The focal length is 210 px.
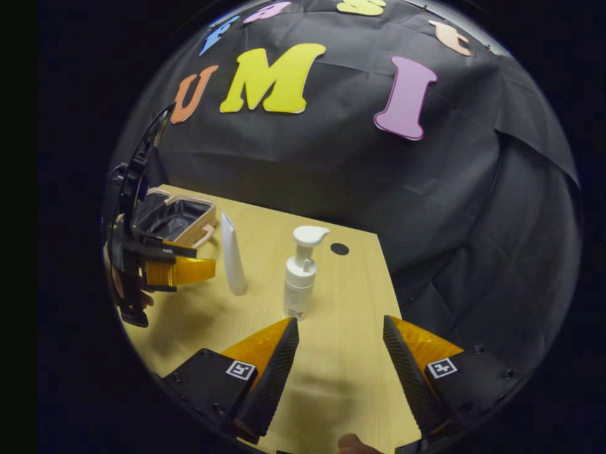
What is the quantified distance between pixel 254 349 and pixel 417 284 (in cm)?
100.0

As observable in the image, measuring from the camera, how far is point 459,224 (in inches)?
26.48

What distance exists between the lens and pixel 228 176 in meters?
0.741

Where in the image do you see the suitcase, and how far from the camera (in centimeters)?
[180, 217], 57.0 centimeters

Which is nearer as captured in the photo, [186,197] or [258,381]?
[258,381]

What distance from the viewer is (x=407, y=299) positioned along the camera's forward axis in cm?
94.0

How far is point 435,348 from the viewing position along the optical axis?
7.3 cm

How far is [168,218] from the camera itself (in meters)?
0.571

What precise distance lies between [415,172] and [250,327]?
0.695 metres

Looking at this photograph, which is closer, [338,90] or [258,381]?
[258,381]

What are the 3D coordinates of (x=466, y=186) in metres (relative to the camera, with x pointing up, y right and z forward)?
(0.194, 0.603, 0.596)

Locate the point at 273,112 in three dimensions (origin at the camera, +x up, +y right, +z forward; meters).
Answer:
(0.430, -0.115, 0.588)

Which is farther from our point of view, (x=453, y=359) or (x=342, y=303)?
(x=342, y=303)

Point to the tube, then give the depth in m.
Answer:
(232, 258), 0.331 m

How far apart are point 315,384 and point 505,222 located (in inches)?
33.79

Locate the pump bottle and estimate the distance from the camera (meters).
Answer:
[301,274], 0.279 meters

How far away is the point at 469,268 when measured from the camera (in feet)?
2.129

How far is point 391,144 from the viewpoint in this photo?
57.5cm

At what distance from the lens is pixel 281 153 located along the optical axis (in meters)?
0.653

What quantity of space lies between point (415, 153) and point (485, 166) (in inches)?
12.86
